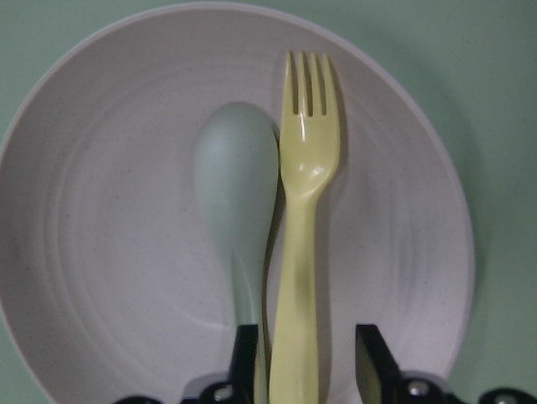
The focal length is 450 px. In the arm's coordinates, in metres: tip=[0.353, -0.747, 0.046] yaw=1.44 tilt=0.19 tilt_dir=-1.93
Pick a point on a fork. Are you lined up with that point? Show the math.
Fork: pixel (308, 129)
Going straight down, the gripper lands at: (313, 330)
Error right in the image: about 0.000 m
Error up in the image: about 0.081 m
Image right, in the arm's axes = (cos(yaw), sin(yaw)) = (cos(1.44), sin(1.44)) = (0.130, 0.991)
Image up, in the arm's axes = (-sin(yaw), cos(yaw)) = (-0.991, 0.130)
Move = error right * image right + error up * image up = 0.000 * (0.130, 0.991) + 0.081 * (-0.991, 0.130) = (-0.080, 0.011) m
New position = tip + move = (0.353, -0.747) + (-0.080, 0.011) = (0.273, -0.736) m
Length of the move = sqrt((-0.080)^2 + 0.011^2) = 0.081 m
Lined up (within 0.02 m)? 0.081 >= 0.02, so no
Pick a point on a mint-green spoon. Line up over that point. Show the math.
Mint-green spoon: pixel (236, 156)
Going straight down, the gripper lands at: (313, 330)
Error right in the image: about -0.027 m
Error up in the image: about 0.071 m
Image right, in the arm's axes = (cos(yaw), sin(yaw)) = (cos(1.44), sin(1.44)) = (0.130, 0.991)
Image up, in the arm's axes = (-sin(yaw), cos(yaw)) = (-0.991, 0.130)
Move = error right * image right + error up * image up = -0.027 * (0.130, 0.991) + 0.071 * (-0.991, 0.130) = (-0.074, -0.018) m
New position = tip + move = (0.353, -0.747) + (-0.074, -0.018) = (0.279, -0.765) m
Length of the move = sqrt((-0.074)^2 + (-0.018)^2) = 0.076 m
Lined up already (within 0.02 m)? 0.076 >= 0.02, so no
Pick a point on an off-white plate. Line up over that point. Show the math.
Off-white plate: pixel (112, 290)
Going straight down, the gripper lands at: (313, 330)
Error right in the image: about -0.095 m
Error up in the image: about 0.011 m
Image right, in the arm's axes = (cos(yaw), sin(yaw)) = (cos(1.44), sin(1.44)) = (0.130, 0.991)
Image up, in the arm's axes = (-sin(yaw), cos(yaw)) = (-0.991, 0.130)
Move = error right * image right + error up * image up = -0.095 * (0.130, 0.991) + 0.011 * (-0.991, 0.130) = (-0.023, -0.093) m
New position = tip + move = (0.353, -0.747) + (-0.023, -0.093) = (0.330, -0.840) m
Length of the move = sqrt((-0.023)^2 + (-0.093)^2) = 0.096 m
Lined up already (within 0.02 m)? 0.096 >= 0.02, so no
